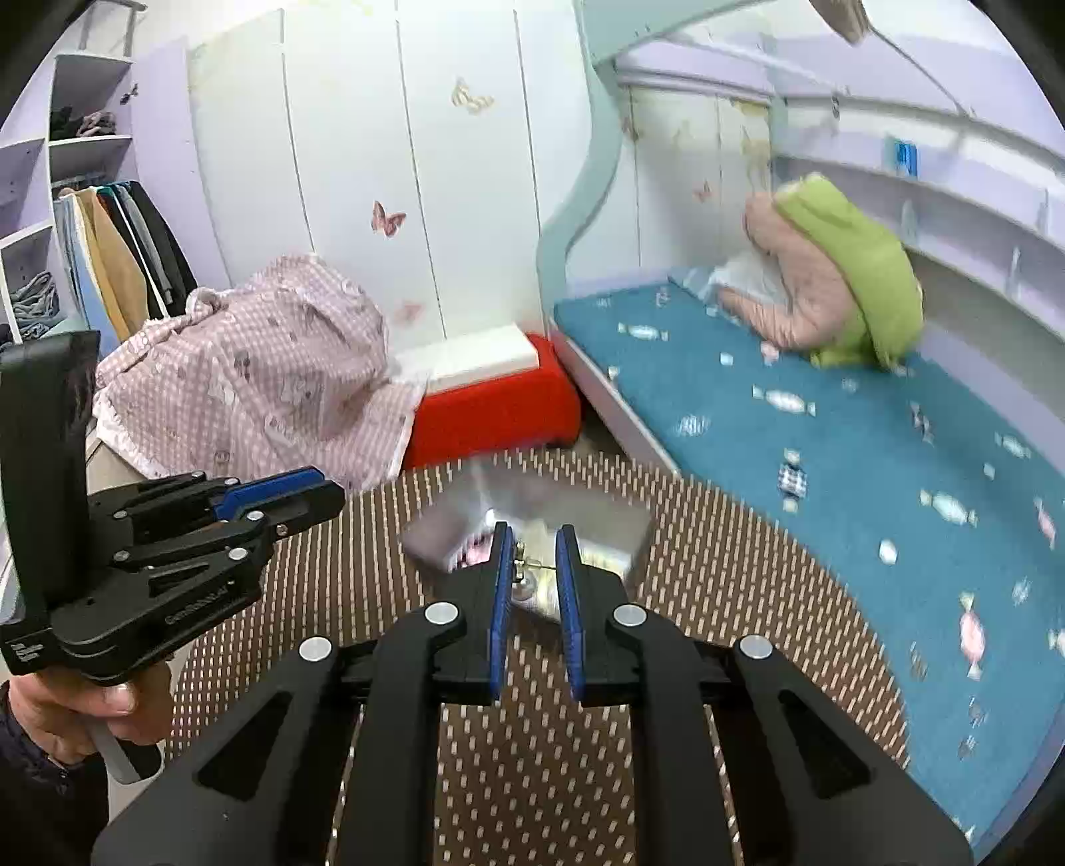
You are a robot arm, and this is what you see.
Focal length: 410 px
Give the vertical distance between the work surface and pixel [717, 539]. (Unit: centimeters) 0.0 cm
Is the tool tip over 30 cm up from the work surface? No
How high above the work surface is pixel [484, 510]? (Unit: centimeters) 1.8 cm
